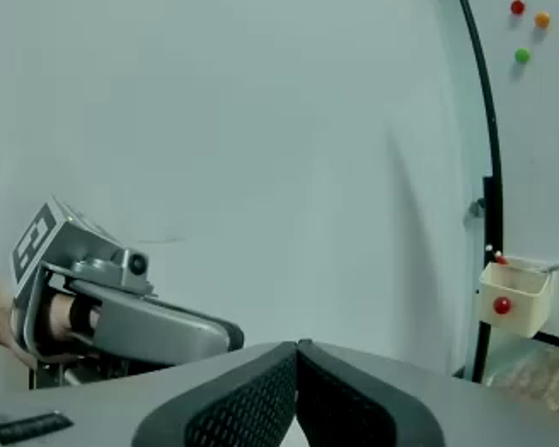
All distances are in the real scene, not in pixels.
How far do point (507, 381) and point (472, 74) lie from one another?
5.737 feet

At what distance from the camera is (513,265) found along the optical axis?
0.401 meters

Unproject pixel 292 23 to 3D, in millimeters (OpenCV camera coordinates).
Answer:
(33, -673, 727)

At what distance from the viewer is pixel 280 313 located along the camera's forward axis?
787 mm

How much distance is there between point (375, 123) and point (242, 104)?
0.489 meters

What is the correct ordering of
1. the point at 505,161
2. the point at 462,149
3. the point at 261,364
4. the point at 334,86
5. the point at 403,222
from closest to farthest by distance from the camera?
the point at 261,364 → the point at 505,161 → the point at 334,86 → the point at 403,222 → the point at 462,149

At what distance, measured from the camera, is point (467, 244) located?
1.111 metres

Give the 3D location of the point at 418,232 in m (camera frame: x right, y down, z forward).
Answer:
(0.569, 0.044, 0.972)

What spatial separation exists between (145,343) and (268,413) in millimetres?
73

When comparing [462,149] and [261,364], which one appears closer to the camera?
[261,364]

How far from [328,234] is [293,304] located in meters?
0.249

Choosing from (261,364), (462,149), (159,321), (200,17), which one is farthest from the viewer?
(462,149)

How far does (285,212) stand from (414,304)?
71.7 centimetres

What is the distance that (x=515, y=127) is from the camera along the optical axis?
36.1 cm

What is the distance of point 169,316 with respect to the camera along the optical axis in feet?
0.400

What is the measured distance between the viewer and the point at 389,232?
914 mm

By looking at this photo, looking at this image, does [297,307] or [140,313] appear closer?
[140,313]

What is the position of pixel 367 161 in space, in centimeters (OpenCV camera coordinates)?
(30.9, -21.9, 85.9)

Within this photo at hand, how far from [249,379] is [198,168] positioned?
0.666 meters

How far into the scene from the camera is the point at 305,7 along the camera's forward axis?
737 millimetres

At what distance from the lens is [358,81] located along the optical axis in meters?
0.828

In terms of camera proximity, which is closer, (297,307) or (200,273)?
(200,273)

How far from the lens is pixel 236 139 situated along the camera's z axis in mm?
704
